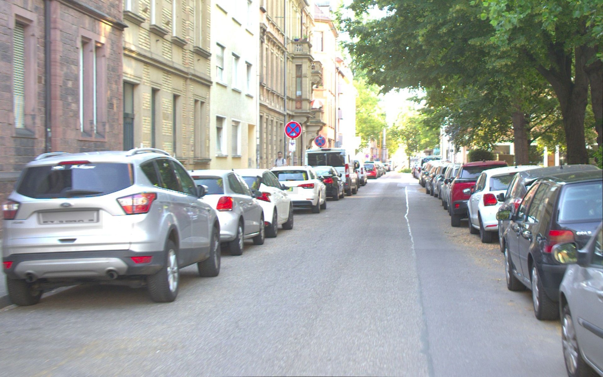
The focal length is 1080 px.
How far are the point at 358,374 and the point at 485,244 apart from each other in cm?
1293

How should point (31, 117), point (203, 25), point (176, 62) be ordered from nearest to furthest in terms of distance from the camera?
point (31, 117)
point (176, 62)
point (203, 25)

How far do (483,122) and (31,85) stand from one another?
54.3 metres

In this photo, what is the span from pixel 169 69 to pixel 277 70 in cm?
2504

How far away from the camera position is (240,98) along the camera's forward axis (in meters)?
42.3

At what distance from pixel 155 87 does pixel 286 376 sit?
2178 centimetres

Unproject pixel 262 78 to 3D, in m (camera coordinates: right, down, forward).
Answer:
(-1.69, -4.78, 48.79)

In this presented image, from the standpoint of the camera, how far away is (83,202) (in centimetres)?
1107

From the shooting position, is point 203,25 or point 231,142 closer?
point 203,25

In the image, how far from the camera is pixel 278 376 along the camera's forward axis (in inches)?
314

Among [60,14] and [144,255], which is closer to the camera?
[144,255]

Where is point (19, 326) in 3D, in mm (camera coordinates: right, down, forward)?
(-2779, 1398, 10687)

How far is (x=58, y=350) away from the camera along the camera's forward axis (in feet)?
30.0

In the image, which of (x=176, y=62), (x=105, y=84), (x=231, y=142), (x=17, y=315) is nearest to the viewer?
(x=17, y=315)

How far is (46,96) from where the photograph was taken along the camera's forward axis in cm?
2049

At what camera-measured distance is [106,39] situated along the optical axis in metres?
23.7

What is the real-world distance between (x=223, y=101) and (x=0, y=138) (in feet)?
68.2

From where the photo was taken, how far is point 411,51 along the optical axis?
4344 centimetres

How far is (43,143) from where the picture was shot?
66.5 ft

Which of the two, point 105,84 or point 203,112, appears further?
point 203,112

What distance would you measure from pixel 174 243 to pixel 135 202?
2.05ft

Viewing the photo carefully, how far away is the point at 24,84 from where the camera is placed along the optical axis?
19.4m

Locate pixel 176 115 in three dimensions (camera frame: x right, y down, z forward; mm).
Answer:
(-3604, -2021, 31599)
